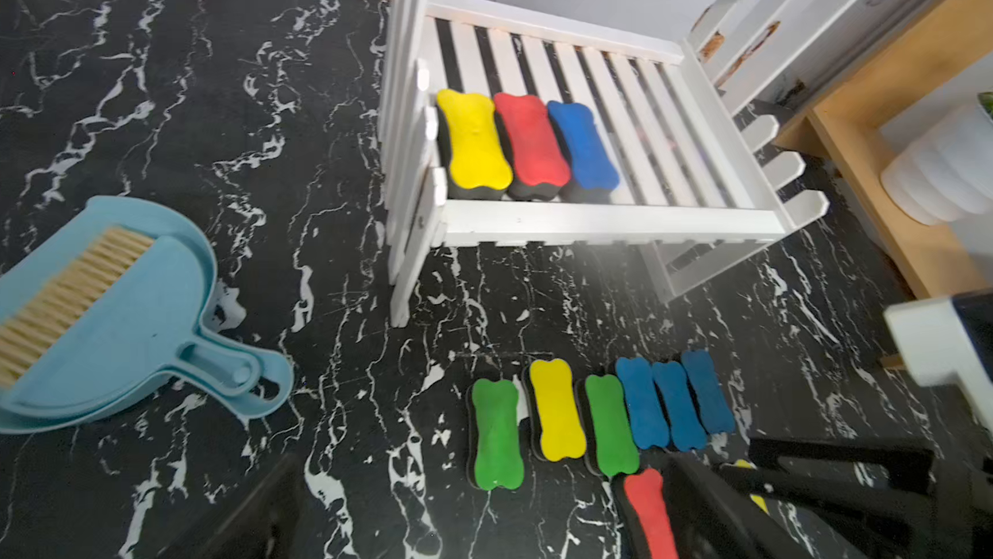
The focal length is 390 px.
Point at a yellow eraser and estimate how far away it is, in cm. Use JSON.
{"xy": [552, 378], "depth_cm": 31.9}
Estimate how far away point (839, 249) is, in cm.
56.7
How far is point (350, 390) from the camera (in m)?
0.28
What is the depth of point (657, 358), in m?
0.38
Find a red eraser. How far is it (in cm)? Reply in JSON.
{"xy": [541, 166], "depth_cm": 23.3}
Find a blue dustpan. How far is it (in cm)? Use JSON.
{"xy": [139, 340], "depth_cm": 24.3}
